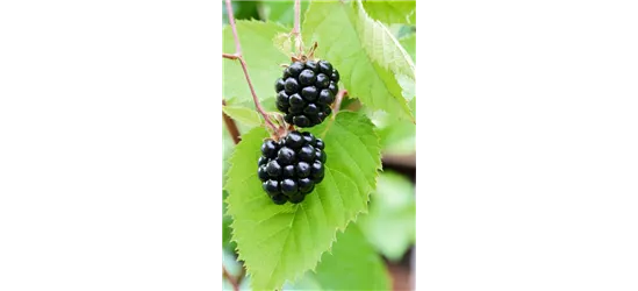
(1) The ripe blackberry @ (291, 167) is how far from the camera? Answer in a sentence.
Solution: The distance between the camera and the ripe blackberry @ (291, 167) comes out to 332 mm.
(2) What's the distance from my viewpoint to the green leaf @ (392, 215)? Answer in a sentence.
Solution: In camera coordinates, the green leaf @ (392, 215) has a depth of 383 mm.
(3) Measure the width of the ripe blackberry @ (291, 167) from the image. Answer in a sentence.
Solution: To fit around the ripe blackberry @ (291, 167), the fingers should spread 21 mm.
